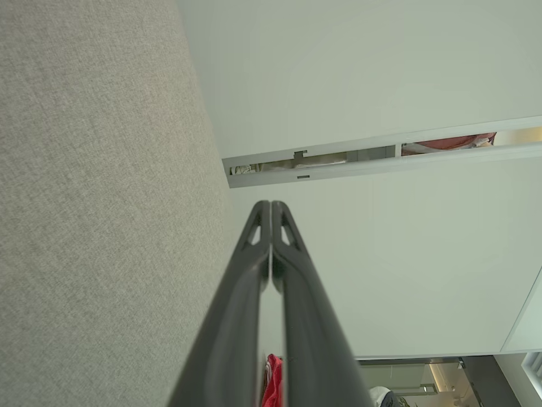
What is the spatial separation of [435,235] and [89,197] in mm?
936

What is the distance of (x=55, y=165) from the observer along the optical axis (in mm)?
151

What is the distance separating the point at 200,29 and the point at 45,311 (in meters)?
0.646

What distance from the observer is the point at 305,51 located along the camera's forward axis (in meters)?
0.608

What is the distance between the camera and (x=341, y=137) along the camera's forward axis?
70.7 centimetres

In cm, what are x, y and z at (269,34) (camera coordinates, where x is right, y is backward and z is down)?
(-0.3, -59.6, -38.0)

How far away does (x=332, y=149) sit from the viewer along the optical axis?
726 mm

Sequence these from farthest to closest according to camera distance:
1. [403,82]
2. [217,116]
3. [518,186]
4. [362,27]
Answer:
[518,186], [217,116], [403,82], [362,27]

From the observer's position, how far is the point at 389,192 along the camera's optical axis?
790 mm

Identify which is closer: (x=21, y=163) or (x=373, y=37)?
(x=21, y=163)

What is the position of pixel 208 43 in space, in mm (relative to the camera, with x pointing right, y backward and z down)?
(-146, -615, -372)

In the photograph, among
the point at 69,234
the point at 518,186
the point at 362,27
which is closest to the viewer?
the point at 69,234

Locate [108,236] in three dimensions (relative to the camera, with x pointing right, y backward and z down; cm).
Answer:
(-11.3, -18.7, 2.3)

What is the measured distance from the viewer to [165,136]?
0.875 feet

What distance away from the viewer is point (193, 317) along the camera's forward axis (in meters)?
0.290

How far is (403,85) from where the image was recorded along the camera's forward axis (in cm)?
62.6

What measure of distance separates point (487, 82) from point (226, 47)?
0.598 metres

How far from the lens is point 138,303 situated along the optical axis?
21.1cm

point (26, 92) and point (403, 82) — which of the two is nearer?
point (26, 92)

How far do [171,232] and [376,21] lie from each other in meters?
0.604

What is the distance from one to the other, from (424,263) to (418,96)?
21.84 inches

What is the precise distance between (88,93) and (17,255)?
0.112 metres
